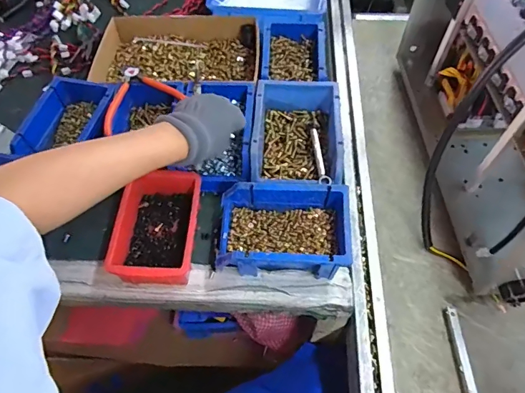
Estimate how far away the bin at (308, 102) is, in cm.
59.1
